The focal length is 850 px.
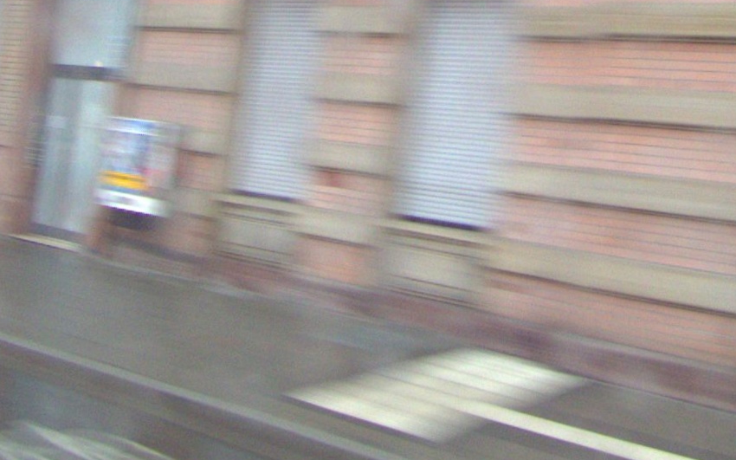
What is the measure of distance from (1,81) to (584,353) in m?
9.11

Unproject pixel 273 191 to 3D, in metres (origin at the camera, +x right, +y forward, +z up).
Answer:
(-1.03, 9.73, 0.41)

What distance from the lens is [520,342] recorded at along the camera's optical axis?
24.2 ft

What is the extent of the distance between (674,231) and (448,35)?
310 cm

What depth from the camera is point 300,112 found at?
31.2 feet

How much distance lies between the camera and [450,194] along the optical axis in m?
8.30

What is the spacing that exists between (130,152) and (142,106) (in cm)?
74

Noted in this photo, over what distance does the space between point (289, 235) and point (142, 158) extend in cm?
199

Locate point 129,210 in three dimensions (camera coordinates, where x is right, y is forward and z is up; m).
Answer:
(-2.66, 10.15, 0.21)

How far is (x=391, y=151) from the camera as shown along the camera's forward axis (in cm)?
847

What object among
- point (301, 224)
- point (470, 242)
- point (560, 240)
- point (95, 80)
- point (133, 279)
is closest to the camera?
point (560, 240)

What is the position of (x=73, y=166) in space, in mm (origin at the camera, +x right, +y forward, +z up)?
(-3818, 11874, 816)

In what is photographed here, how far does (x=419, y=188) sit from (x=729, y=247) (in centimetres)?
323

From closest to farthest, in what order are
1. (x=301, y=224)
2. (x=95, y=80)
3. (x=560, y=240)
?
(x=560, y=240) → (x=301, y=224) → (x=95, y=80)

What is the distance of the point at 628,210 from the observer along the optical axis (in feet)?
22.1

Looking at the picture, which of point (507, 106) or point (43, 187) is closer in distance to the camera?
point (507, 106)

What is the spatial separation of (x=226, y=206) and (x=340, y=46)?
2.29 meters

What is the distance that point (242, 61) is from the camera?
9.89m

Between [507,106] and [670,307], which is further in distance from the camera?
[507,106]

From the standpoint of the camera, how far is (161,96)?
10.4 metres

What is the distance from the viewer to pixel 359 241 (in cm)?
851

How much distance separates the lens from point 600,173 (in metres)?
6.84
